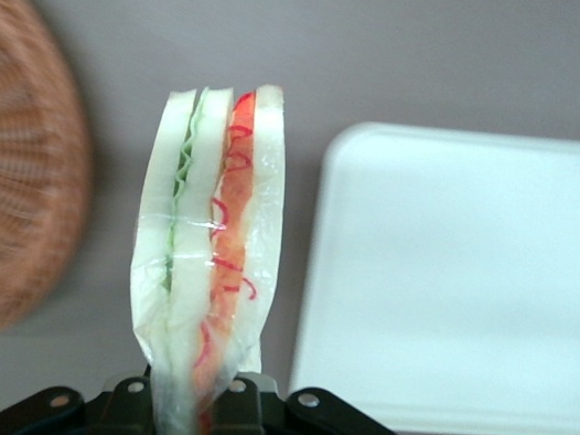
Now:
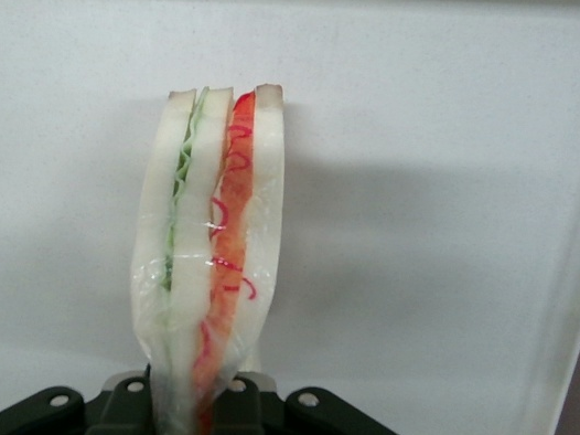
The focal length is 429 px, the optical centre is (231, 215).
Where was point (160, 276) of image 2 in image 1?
moved
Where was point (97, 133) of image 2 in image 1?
[464, 223]
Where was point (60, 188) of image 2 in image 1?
[430, 255]
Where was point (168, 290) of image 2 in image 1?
moved
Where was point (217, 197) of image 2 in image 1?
moved
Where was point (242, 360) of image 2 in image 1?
moved
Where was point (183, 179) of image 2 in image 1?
moved
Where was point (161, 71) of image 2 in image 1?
[514, 189]
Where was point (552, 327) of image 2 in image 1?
out of view
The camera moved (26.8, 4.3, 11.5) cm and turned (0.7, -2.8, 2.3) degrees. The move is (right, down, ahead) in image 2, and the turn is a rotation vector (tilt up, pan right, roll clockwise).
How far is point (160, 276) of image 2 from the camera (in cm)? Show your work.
In image 1: it moved, so can't triangulate
Estimated depth ≈ 12.6 cm
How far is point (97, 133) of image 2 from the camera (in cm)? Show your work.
In image 1: (464, 223)
Lens distortion: small
Corrected for the turn = (464, 223) rotated by (-0.7, 2.8, -2.3) degrees = (492, 218)
Shift in x = 492 − 97 = 395 px
Pixels from centre = 492 − 231 = 261 px
Depth = (focal length × move right − pixels from centre × move ahead) / shift = (429 × 26.8 − 261 × 11.5) / 395 = (11497.2 − 3001.5) / 395 = 8495.7 / 395 = 21.5 cm
